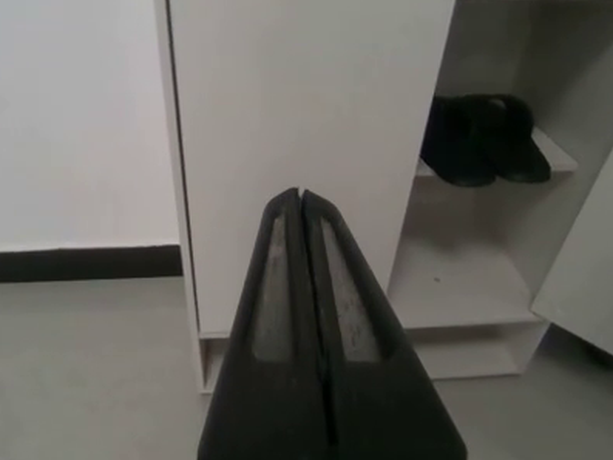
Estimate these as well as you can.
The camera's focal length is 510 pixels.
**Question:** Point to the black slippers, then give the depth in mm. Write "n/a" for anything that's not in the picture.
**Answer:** (x=485, y=139), 651 mm

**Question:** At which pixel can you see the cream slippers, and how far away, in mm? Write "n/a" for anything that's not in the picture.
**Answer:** n/a

